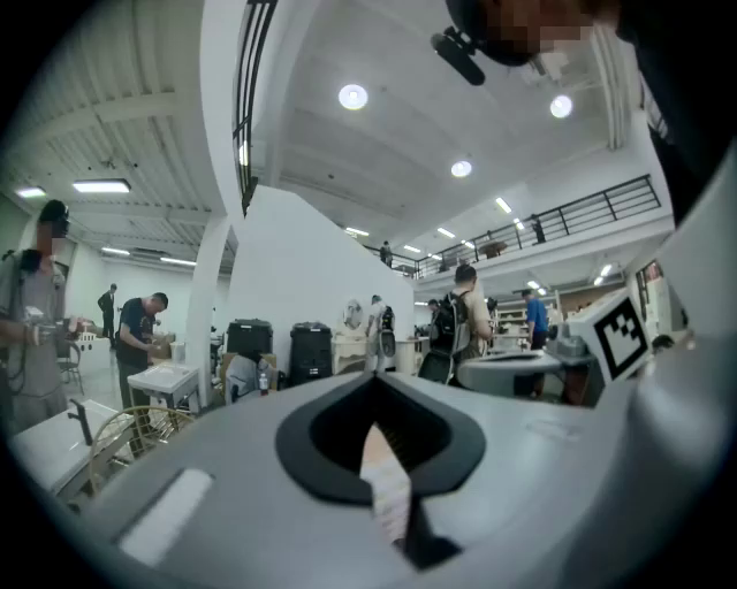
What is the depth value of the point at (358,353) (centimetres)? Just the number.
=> 302.5
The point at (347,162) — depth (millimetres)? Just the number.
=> 4846
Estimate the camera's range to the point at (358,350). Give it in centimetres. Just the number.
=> 303.8
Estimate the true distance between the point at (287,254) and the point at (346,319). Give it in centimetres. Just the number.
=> 163.3
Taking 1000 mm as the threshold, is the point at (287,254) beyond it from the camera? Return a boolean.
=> true
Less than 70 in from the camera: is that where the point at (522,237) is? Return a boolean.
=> false
